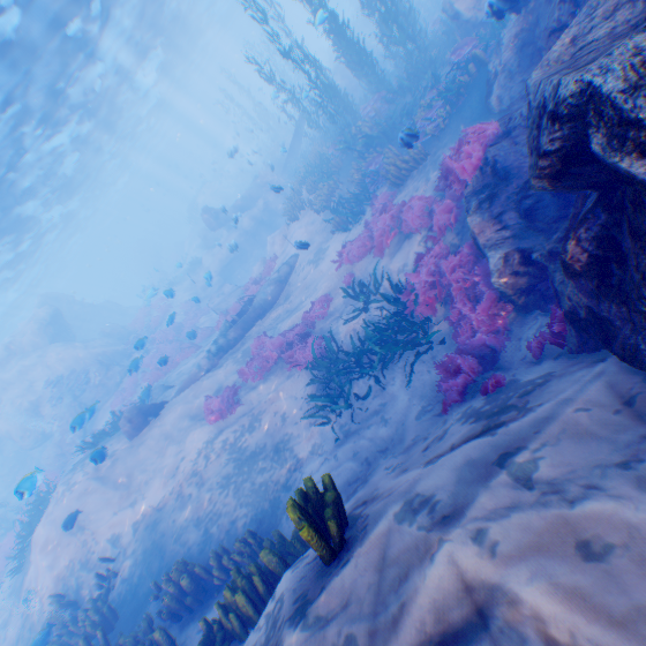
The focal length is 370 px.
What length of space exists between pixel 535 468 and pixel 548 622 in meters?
1.00

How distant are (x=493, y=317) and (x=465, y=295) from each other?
32.3 inches

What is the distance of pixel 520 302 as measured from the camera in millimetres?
6664

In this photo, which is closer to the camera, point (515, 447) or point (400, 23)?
point (515, 447)

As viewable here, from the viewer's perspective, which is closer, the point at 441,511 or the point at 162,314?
the point at 441,511

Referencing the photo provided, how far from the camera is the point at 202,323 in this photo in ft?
81.8

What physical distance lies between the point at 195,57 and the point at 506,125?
50.6m

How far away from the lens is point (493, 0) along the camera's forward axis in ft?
25.9

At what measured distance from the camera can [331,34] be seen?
15.8m

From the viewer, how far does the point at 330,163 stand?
1861 cm

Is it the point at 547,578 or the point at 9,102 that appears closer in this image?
the point at 547,578

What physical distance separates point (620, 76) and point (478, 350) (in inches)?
186

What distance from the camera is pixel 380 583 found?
280 centimetres

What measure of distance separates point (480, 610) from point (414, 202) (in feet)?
32.0

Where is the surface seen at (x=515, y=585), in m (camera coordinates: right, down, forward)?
(1.13, 1.55, 2.21)

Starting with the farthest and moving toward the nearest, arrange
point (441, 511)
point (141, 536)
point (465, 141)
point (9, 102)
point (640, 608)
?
1. point (9, 102)
2. point (141, 536)
3. point (465, 141)
4. point (441, 511)
5. point (640, 608)

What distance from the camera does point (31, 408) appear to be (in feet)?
82.0

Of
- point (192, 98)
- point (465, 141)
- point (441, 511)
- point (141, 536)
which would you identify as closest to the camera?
point (441, 511)

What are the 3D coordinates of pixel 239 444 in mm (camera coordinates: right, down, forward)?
(-2473, 3582, 10664)

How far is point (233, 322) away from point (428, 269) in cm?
999

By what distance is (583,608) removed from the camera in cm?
205

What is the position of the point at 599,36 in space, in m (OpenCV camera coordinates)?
(2.97, -3.09, 4.20)

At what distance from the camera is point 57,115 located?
19723 millimetres
